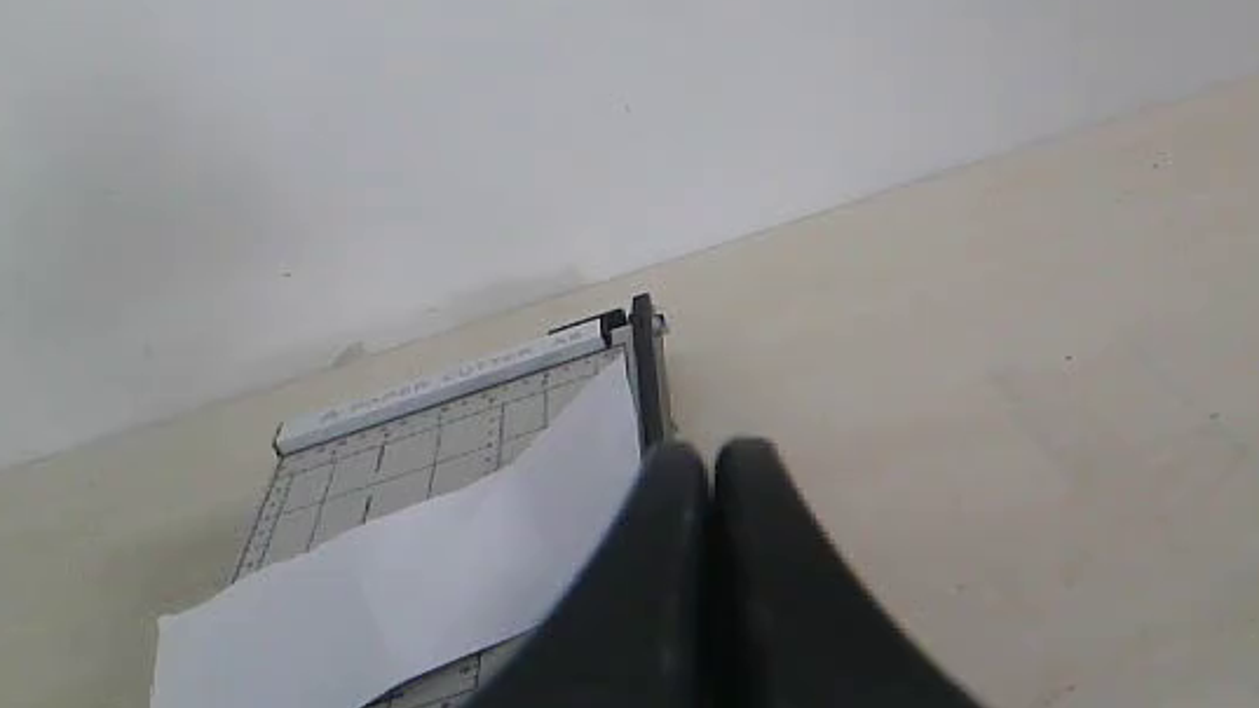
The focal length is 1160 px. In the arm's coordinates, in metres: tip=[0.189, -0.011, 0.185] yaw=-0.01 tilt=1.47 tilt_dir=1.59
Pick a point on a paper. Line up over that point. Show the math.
Paper: at (385, 603)
Where the gripper would land: below the picture
Error right in the picture ~ -0.182 m
Error up in the picture ~ 0.229 m
Picture right, in the arm's axes = (cos(yaw), sin(yaw)) = (cos(-0.01), sin(-0.01)) = (1.000, -0.010)
Picture up, in the arm's axes = (-sin(yaw), cos(yaw)) = (0.010, 1.000)
Move = error right * picture right + error up * picture up = -0.182 * (1.000, -0.010) + 0.229 * (0.010, 1.000) = (-0.180, 0.231) m
Target = tip + move = (0.189, -0.011) + (-0.180, 0.231) = (0.009, 0.220) m
Length of the move = sqrt((-0.180)**2 + 0.231**2) = 0.293 m
Already lined up (within 0.02 m)? 0.293 >= 0.02, so no
